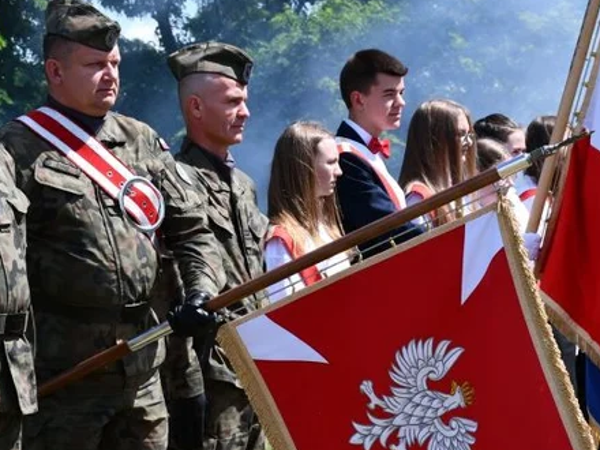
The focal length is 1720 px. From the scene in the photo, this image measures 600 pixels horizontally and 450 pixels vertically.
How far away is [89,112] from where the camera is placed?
5280mm

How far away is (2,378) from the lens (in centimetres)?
464

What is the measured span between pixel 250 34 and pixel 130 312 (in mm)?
30829

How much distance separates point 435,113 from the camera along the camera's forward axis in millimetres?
7238

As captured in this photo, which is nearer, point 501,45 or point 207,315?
point 207,315

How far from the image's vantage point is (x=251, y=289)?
16.4 feet

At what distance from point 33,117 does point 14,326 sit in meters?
0.81

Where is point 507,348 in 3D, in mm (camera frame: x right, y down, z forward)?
(598, 355, 4948)

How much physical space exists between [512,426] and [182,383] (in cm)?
123

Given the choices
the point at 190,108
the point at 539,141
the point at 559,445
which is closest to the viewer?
the point at 559,445

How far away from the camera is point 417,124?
7304mm

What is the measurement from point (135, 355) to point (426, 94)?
29.4 m

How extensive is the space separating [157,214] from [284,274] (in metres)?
0.53

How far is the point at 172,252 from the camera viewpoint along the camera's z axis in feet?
18.2

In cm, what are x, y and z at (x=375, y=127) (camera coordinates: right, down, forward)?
(30, -39, 696)

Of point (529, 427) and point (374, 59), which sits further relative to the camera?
point (374, 59)

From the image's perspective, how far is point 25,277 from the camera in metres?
4.75

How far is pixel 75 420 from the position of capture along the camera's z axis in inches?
200

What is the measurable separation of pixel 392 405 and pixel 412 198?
2.11m

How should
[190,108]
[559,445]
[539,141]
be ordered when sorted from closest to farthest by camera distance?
1. [559,445]
2. [190,108]
3. [539,141]

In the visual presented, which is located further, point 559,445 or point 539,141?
point 539,141

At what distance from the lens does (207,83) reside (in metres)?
5.86

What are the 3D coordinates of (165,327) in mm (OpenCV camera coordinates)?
(-391, 299, 4986)
